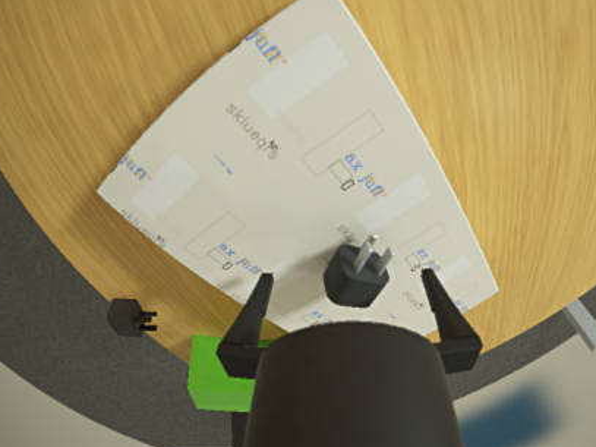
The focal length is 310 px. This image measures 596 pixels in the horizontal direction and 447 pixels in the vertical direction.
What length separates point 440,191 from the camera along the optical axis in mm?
152

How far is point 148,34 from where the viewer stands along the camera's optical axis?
0.131 metres

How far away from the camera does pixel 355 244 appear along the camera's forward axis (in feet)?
0.557

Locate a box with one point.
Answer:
(300,176)

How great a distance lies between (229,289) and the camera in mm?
186

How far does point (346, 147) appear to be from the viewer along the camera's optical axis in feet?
0.437

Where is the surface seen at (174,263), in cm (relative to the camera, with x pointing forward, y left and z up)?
(23.0, 9.6, -3.2)

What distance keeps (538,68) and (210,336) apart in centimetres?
36.1

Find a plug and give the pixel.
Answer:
(356,279)

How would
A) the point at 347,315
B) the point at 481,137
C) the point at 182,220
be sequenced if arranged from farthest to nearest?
the point at 347,315
the point at 481,137
the point at 182,220

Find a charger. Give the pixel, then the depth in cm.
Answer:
(129, 318), 23.6 cm

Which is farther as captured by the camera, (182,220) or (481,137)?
(481,137)

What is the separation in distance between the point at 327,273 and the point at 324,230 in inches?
0.96

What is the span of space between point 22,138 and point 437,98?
0.282m

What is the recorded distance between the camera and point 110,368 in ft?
6.886

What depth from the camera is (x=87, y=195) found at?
0.617 ft

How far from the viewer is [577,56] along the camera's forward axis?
137 mm

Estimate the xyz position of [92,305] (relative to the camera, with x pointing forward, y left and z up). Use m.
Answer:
(1.576, 1.243, -0.518)

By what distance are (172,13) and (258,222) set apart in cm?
11.7
